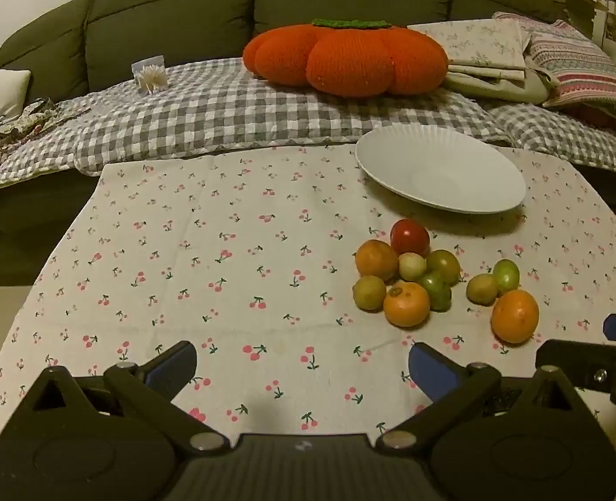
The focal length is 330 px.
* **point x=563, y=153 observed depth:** 0.458 m
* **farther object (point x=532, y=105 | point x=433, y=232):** Point x=532, y=105
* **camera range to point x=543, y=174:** 0.414 m
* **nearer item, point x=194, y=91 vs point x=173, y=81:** Point x=194, y=91
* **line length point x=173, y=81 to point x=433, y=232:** 0.683 m
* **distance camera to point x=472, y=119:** 0.472 m
